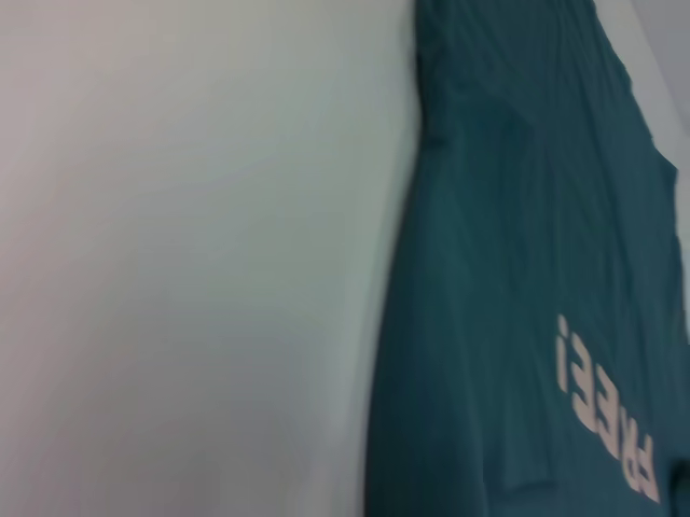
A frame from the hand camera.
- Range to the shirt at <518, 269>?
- Depth: 13.1 inches.
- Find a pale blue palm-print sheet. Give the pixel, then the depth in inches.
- I can't see the pale blue palm-print sheet here.
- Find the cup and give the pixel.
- I don't see any cup in this image.
